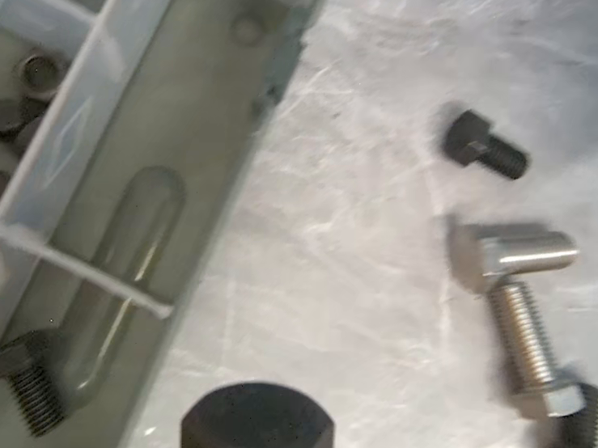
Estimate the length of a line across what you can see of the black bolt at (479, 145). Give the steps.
Real size ~ 3.8 cm
Edge pixels: (449, 127), (524, 172)
Apparent size = sqrt((524 - 449)**2 + (172 - 127)**2) = 87 px
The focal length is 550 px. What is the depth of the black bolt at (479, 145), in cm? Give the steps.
Depth = focal length * real size / apparent size = 550 * 3.8 / 87 = 24.0 cm
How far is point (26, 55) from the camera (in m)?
0.225
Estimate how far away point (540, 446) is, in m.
0.229
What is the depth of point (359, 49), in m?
0.256
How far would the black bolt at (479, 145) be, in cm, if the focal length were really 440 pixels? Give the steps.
Depth = focal length * real size / apparent size = 440 * 3.8 / 87 = 19.2 cm
